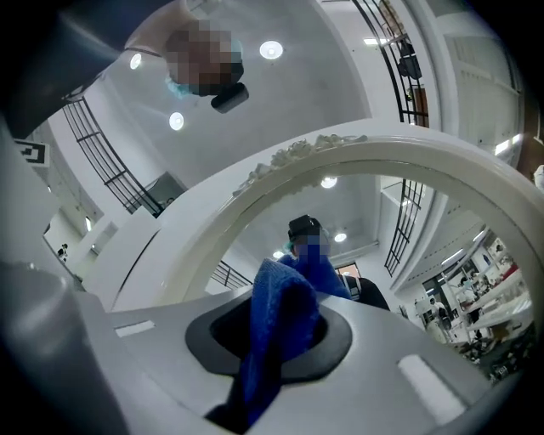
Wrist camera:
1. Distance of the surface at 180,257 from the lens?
Approx. 19.4 cm.
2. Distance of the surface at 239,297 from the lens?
Approx. 8.2 cm.
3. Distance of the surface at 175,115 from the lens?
Approx. 247.6 cm.
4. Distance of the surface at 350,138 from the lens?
Approx. 20.3 cm.
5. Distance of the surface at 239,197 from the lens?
Approx. 26.7 cm.
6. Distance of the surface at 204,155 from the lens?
Approx. 343.3 cm.
